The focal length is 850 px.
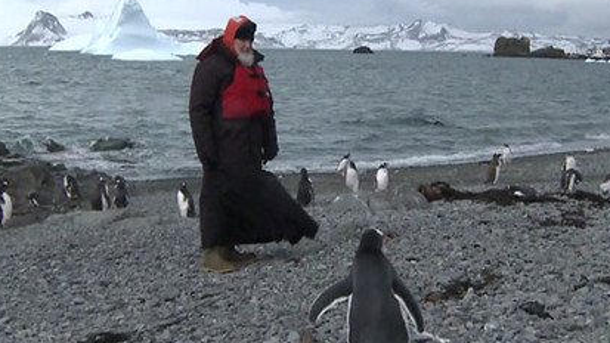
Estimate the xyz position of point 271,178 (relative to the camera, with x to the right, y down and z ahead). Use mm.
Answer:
(-341, 65, 8718)

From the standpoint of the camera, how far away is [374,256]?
596 cm

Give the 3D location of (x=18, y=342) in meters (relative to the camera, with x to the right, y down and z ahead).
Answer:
(-2.48, 1.47, 7.64)

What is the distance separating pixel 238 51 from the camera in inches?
314

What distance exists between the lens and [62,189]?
19160 millimetres

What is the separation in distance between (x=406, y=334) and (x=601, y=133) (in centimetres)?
3056

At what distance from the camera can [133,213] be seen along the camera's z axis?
1410 centimetres

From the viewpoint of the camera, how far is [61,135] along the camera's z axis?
3066cm

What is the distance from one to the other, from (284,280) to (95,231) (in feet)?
16.7

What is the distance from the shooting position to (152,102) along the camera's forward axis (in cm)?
4371

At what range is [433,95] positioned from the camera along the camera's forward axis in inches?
2054

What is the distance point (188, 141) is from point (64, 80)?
121 ft

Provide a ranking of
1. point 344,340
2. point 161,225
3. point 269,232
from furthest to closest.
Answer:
point 161,225 > point 269,232 > point 344,340

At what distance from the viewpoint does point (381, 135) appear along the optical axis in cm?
3085

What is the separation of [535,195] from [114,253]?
22.4ft

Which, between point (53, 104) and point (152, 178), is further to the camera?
point (53, 104)

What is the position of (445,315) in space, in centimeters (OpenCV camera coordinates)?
(108, 111, 658)

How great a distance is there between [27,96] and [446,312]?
4447 cm

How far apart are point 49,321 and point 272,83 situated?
193 feet

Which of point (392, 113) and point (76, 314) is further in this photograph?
point (392, 113)

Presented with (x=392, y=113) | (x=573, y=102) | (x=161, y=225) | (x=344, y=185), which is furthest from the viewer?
(x=573, y=102)

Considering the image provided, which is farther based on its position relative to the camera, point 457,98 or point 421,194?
point 457,98

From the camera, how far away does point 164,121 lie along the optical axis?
3452 cm
